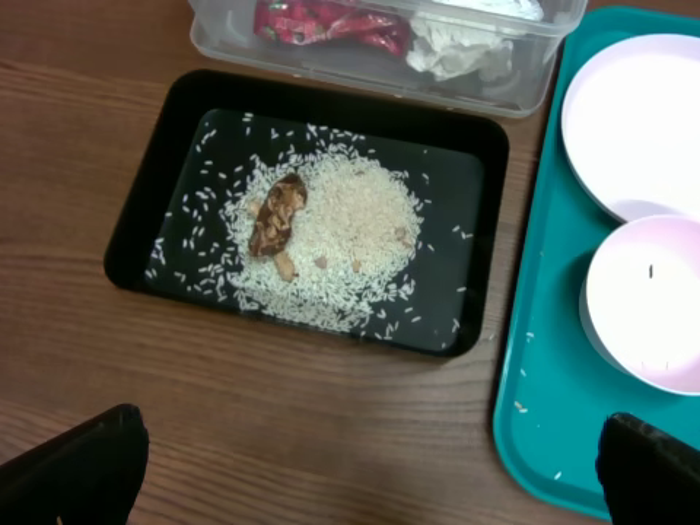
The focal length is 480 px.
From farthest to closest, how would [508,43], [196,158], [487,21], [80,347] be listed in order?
[196,158], [80,347], [508,43], [487,21]

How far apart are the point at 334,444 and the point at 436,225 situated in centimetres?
17.9

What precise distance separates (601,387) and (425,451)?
0.13 m

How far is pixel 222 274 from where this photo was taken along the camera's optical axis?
0.37 metres

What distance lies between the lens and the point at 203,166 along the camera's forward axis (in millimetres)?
400

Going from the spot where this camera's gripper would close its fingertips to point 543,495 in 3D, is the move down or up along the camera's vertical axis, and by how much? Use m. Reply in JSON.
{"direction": "down", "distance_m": 0.117}

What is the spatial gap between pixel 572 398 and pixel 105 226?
0.38m

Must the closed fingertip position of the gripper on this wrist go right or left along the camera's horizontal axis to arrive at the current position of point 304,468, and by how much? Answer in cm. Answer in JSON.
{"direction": "left", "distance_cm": 3.6}

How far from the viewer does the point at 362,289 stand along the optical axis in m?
0.36

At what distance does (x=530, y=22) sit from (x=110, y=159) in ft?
1.14

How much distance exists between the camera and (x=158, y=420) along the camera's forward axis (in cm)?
34.7

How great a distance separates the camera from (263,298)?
0.36 metres

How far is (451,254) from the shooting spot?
36.3 cm

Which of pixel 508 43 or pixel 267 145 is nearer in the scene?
pixel 508 43

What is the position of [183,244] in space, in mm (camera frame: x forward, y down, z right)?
(382, -14, -132)

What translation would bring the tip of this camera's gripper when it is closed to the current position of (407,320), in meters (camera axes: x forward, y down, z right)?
(0.257, 0.009, 0.039)

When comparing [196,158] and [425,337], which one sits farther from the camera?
[196,158]

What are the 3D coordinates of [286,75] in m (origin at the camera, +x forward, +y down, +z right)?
(0.422, -0.166, -0.056)

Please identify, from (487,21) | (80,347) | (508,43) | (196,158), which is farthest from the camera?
(196,158)

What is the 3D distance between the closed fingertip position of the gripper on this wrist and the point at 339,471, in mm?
258

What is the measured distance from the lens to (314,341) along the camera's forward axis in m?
0.35

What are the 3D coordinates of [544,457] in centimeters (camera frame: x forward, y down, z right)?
(31.7, 13.4, 13.4)

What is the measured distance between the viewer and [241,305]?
0.36 metres

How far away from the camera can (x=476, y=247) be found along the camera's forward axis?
362 mm

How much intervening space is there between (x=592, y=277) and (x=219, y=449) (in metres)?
0.28

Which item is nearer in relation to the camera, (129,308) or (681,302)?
(681,302)

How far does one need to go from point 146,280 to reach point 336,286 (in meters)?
0.15
